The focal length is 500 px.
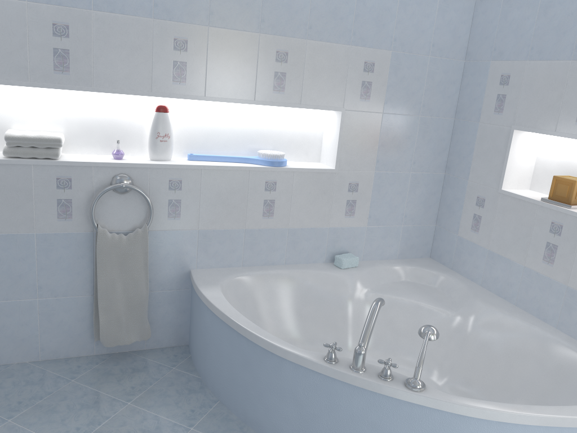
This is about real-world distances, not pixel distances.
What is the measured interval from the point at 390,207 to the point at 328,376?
1.38 meters

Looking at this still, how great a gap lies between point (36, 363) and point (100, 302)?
1.46 feet

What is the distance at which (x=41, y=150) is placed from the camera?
225 centimetres

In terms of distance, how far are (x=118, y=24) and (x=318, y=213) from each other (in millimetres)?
1393

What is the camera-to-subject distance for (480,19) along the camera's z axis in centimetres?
279

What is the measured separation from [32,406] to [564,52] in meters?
2.86

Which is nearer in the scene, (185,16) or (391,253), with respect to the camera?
(185,16)

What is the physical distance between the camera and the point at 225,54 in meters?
2.41

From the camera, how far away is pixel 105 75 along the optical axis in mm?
2241

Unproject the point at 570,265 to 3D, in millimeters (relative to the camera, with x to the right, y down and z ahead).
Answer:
(1294, 224, 2293)

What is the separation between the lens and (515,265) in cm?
259

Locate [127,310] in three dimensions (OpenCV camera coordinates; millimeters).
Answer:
(-809, 470, 2505)

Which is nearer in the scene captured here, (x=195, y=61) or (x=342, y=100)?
(x=195, y=61)

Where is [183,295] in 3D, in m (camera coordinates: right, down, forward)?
(-0.56, 0.42, 2.67)

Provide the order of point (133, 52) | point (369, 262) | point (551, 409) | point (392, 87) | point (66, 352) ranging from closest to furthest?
point (551, 409)
point (133, 52)
point (66, 352)
point (392, 87)
point (369, 262)

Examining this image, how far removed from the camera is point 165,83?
2342mm

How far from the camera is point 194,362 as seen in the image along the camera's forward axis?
2.57 meters

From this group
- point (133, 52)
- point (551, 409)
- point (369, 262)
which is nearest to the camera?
point (551, 409)

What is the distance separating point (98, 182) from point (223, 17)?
3.22 ft

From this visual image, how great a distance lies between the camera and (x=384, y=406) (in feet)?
5.92

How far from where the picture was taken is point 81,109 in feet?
7.93

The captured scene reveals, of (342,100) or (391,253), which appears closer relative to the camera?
(342,100)

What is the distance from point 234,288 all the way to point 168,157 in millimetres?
754
